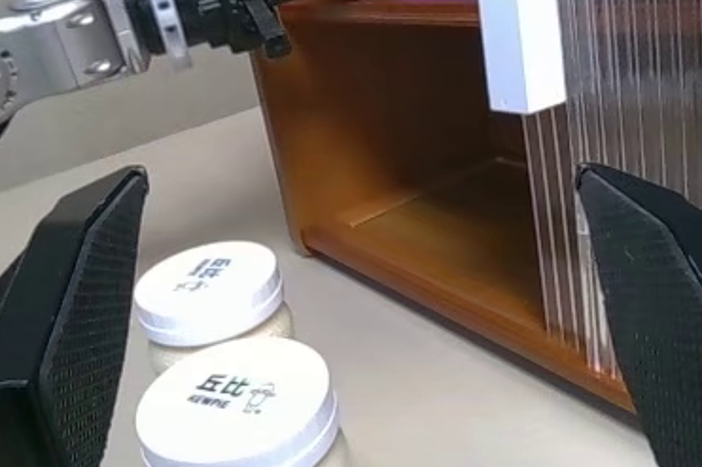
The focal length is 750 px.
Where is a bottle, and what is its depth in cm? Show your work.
Pixel: (239, 432)
Opposite edges: (137, 434), (339, 427)
Size in pixels = sqrt((339 - 137)^2 + (434 - 427)^2) = 202 px
True size: about 5.5 cm
Distance from the camera = focal length * true size / size in pixels = 750 * 5.5 / 202 = 20.4 cm
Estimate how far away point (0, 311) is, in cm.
7.4
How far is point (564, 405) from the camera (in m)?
0.308
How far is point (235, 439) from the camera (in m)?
0.193
